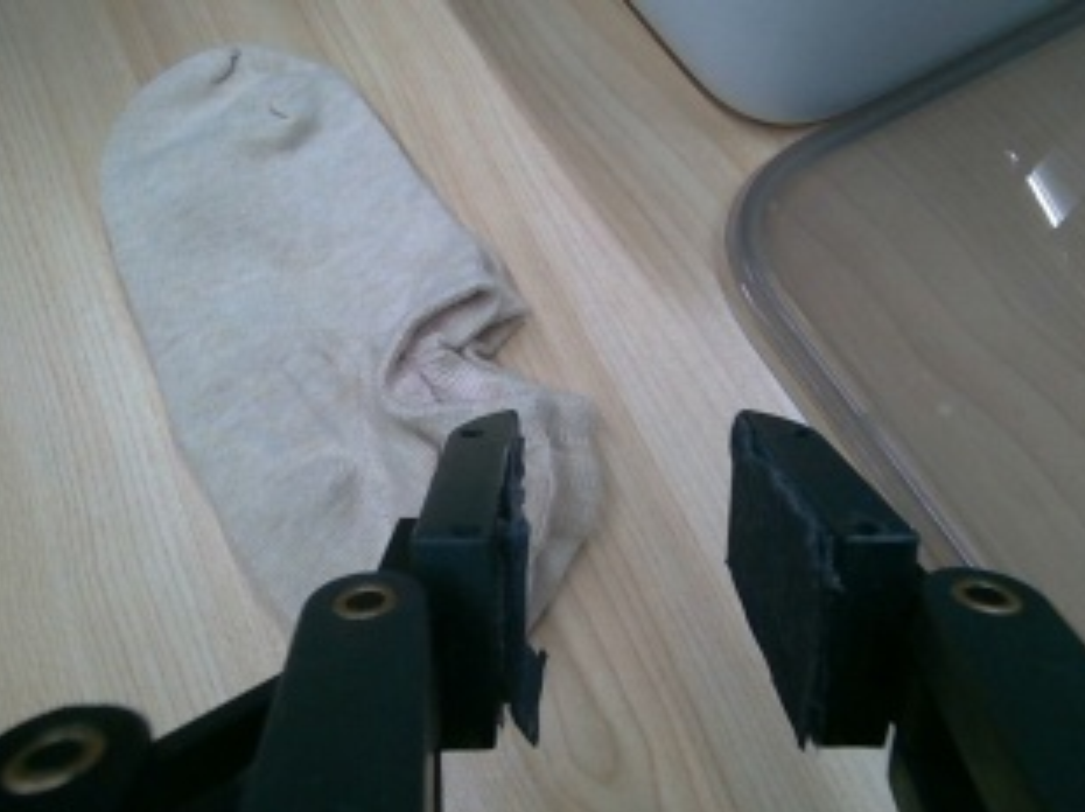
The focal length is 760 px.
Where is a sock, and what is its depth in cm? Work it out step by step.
Pixel: (295, 334)
Edges: (183, 455), (494, 258)
Size in the image = sqrt((494 - 183)^2 + (455 - 258)^2) = 368 px
Real size ≈ 9.1 cm
Distance from the camera = focal length * real size / size in the image = 760 * 9.1 / 368 = 18.8 cm
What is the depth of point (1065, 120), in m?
0.20
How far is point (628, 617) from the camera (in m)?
0.17
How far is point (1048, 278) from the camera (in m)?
0.19
